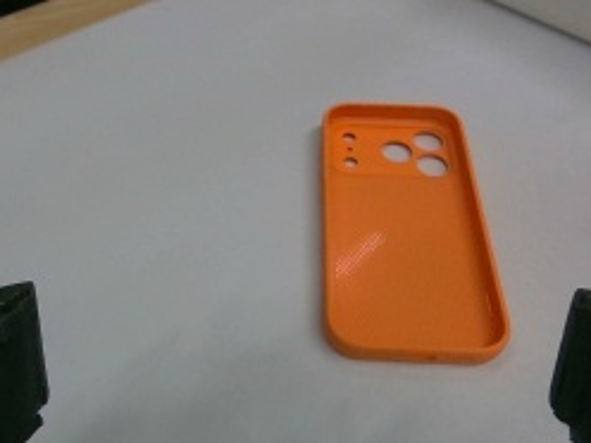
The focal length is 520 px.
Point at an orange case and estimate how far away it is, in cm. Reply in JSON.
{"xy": [413, 291], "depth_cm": 23.0}
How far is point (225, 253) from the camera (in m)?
0.246
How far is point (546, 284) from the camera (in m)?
0.232
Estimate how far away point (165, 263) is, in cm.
24.3
